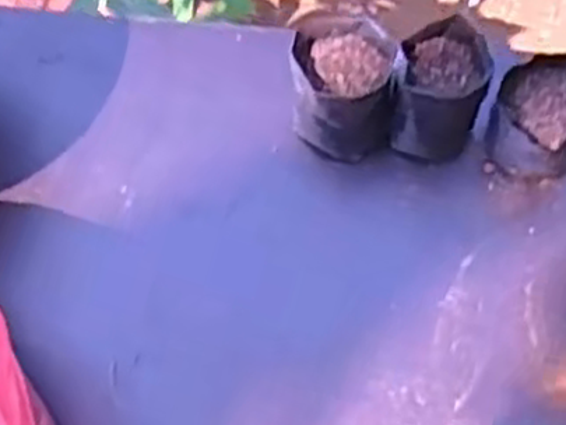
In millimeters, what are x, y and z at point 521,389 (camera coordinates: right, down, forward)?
(145, 107, 610)

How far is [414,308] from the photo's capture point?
0.634m

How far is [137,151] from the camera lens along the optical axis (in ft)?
2.226

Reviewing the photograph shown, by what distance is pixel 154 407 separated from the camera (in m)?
0.620

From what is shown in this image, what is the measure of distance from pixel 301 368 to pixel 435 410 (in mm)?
86

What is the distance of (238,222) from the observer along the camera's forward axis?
65.5cm

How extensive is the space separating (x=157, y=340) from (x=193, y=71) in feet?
0.608

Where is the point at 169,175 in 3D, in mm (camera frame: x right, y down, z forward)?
(-75, -25, 671)

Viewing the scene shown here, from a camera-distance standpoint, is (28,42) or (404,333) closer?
(404,333)

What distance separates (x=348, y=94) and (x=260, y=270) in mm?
126

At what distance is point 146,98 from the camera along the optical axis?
69.0 centimetres

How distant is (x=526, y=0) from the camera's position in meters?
1.548

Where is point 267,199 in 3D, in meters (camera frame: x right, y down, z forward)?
(-0.010, -0.009, 0.661)

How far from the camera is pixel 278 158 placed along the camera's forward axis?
67.1cm

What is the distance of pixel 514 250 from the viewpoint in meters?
0.645

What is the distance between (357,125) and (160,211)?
141mm

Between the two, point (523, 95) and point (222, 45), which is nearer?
point (523, 95)

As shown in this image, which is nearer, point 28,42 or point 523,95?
point 523,95

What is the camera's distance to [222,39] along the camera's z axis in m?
0.707

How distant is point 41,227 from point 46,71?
0.425ft
